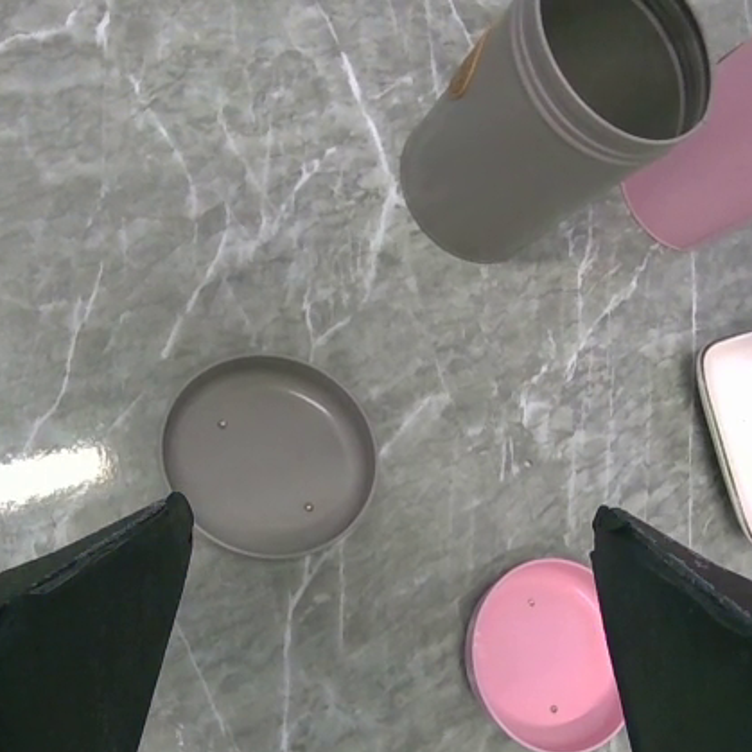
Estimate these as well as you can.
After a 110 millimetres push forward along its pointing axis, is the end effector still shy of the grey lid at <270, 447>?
yes

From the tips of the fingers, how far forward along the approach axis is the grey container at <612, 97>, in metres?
around 0.318 metres

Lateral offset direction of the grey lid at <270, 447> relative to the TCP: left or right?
left

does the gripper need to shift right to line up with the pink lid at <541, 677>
yes

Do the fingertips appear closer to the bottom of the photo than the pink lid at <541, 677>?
no

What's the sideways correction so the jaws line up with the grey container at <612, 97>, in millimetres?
112 millimetres to the right

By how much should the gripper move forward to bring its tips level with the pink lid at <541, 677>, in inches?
around 3.1 inches

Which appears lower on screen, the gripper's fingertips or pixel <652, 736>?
pixel <652, 736>

